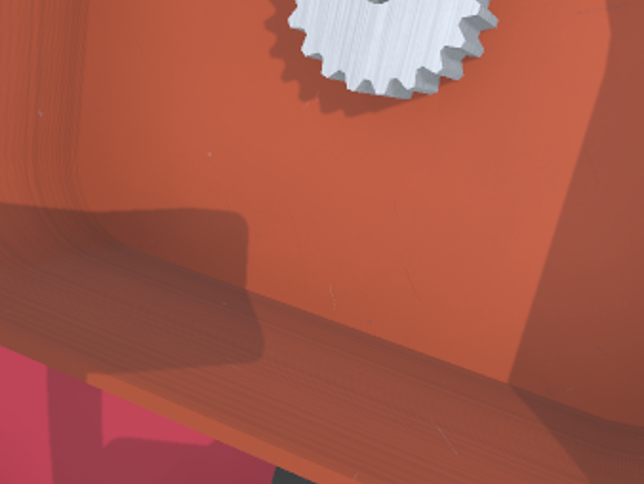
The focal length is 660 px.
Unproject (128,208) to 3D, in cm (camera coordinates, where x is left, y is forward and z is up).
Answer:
(4.9, 18.0, 0.8)

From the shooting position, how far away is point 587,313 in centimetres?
13.1

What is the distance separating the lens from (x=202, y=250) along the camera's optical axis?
6.74 inches

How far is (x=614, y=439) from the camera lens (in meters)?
0.123

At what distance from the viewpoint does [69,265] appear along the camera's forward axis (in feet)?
0.525

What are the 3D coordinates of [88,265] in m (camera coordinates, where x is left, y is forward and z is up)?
(0.054, 0.162, -0.006)

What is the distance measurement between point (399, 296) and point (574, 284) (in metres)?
0.039

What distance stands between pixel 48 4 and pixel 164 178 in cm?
4.5

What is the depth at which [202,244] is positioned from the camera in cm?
17.1

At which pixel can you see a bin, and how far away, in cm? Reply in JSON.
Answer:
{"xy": [483, 252], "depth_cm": 13.9}

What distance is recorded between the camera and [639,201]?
0.124 metres

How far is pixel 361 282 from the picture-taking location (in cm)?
15.3

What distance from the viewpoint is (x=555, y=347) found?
13.5 cm
